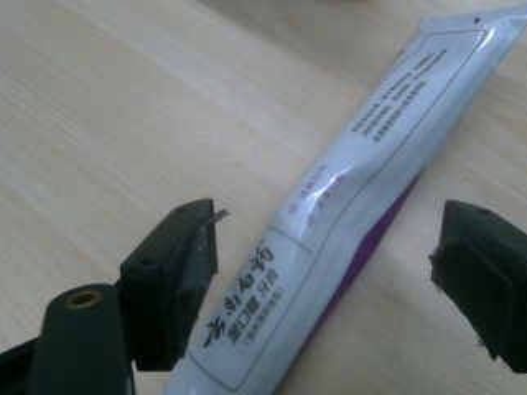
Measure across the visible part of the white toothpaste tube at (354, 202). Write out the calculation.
Actual size ≈ 3.4 cm
Edge pixels: (308, 170), (388, 226)
Apparent size = √((388 - 308)² + (226 - 170)²) = 98 px
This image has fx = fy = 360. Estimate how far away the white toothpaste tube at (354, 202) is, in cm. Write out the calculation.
Distance from the camera = focal length × actual size / apparent size = 360 × 3.4 / 98 = 12.5 cm
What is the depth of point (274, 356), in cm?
10.4
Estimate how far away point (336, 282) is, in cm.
11.5
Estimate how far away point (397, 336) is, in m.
0.127
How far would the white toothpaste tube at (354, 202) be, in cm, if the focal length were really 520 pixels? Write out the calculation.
Distance from the camera = focal length × actual size / apparent size = 520 × 3.4 / 98 = 18.0 cm
